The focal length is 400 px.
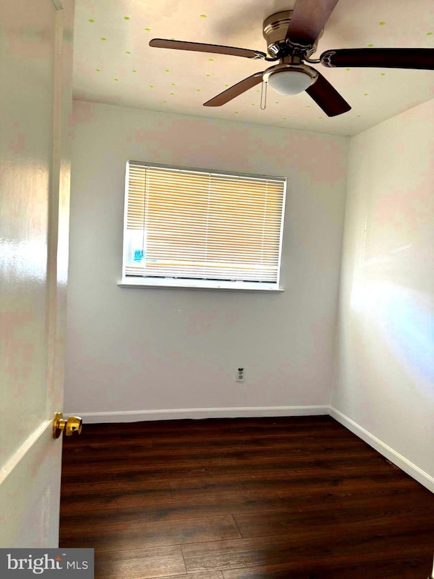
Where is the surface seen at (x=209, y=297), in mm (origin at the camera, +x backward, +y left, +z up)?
(-3439, 61, -70)

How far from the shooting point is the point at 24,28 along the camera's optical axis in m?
0.79

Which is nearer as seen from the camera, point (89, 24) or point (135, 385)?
point (89, 24)

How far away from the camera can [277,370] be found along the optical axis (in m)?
3.62

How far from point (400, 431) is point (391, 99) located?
231cm

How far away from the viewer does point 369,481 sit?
262 cm

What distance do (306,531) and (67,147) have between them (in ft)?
6.94

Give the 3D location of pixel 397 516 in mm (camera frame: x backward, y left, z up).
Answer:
(-2260, -1023, -1282)

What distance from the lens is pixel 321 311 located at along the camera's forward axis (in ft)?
12.1

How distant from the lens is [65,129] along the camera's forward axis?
3.44 feet

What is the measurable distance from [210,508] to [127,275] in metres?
1.86

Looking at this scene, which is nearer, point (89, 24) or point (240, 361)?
point (89, 24)

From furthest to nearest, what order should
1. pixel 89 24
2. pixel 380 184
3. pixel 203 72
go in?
pixel 380 184
pixel 203 72
pixel 89 24

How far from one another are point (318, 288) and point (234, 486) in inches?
74.6

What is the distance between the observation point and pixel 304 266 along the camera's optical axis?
3617mm

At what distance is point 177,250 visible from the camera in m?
3.38

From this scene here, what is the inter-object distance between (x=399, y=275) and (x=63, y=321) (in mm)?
2515

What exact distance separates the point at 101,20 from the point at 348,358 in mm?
3016

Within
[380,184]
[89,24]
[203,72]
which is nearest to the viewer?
[89,24]

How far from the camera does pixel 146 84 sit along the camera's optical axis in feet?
8.93

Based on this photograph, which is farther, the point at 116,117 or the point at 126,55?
the point at 116,117

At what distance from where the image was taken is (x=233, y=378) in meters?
3.54

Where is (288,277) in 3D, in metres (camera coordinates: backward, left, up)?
(-3.59, -0.64, 0.11)
